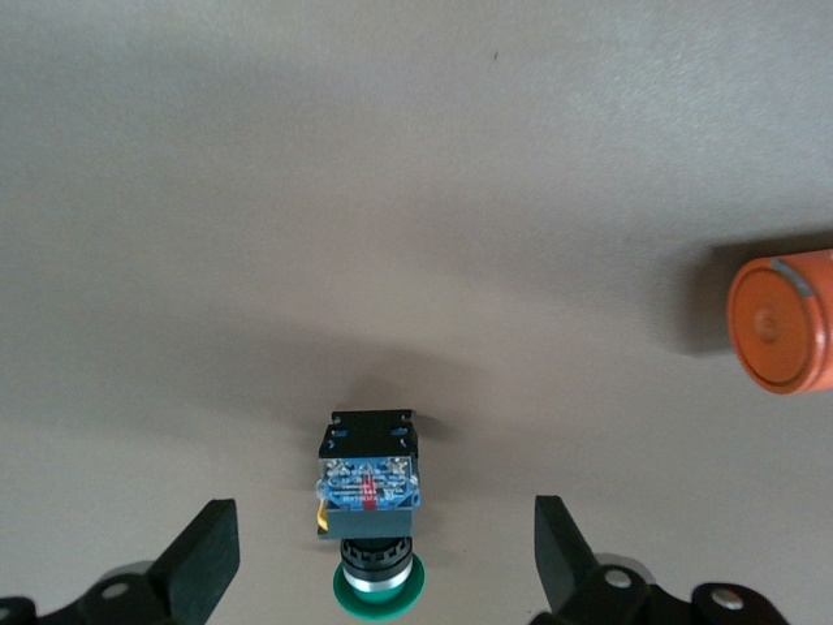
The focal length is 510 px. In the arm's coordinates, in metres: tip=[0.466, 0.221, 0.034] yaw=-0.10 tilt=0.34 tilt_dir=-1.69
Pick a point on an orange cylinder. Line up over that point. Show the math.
Orange cylinder: at (778, 313)
Going straight down, the gripper lands at: (391, 473)
Error right in the picture ~ 0.125 m
Error up in the picture ~ 0.058 m
Picture right, in the arm's axes = (cos(yaw), sin(yaw)) = (cos(-0.10), sin(-0.10)) = (0.995, -0.100)
Picture up, in the arm's axes = (-sin(yaw), cos(yaw)) = (0.100, 0.995)
Move = error right * picture right + error up * picture up = 0.125 * (0.995, -0.100) + 0.058 * (0.100, 0.995) = (0.130, 0.045) m
Target = tip + move = (0.466, 0.221) + (0.130, 0.045) = (0.596, 0.266) m
Length of the move = sqrt(0.130**2 + 0.045**2) = 0.138 m
Lined up before moving (within 0.02 m)? 0.138 >= 0.02, so no
